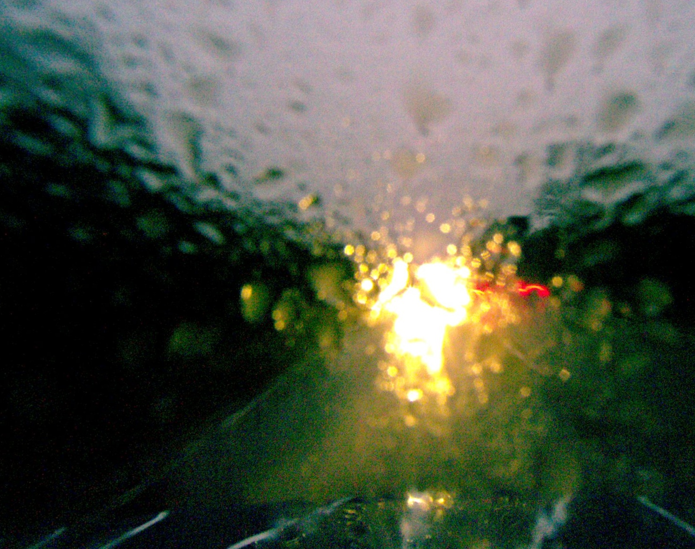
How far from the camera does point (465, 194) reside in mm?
17314

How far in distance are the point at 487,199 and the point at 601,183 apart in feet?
61.3

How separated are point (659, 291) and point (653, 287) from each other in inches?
38.6

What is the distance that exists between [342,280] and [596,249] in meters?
18.7

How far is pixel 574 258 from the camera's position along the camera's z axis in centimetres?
2614

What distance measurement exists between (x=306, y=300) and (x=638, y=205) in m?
18.0

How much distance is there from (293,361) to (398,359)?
2116mm

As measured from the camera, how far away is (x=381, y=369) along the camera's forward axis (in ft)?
25.1

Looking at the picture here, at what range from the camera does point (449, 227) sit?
1762 centimetres

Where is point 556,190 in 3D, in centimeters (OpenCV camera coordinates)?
(1676, -677, 3264)

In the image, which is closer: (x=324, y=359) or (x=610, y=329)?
(x=324, y=359)

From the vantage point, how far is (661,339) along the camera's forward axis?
870 cm

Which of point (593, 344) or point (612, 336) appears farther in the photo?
point (612, 336)

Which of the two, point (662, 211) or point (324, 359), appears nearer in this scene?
point (324, 359)

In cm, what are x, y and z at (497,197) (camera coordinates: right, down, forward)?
(614, -316, 1703)

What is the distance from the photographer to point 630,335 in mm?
9403

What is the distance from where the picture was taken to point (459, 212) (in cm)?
1741

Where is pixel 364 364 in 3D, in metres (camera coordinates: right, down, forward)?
(0.34, 1.67, 8.01)

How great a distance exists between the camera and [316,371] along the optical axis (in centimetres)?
781

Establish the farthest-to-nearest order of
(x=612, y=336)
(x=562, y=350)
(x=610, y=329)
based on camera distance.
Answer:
(x=610, y=329), (x=612, y=336), (x=562, y=350)

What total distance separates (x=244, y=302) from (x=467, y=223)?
9.37 meters

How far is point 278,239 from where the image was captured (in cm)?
2594

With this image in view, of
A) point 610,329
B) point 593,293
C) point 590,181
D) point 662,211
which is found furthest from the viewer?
point 590,181
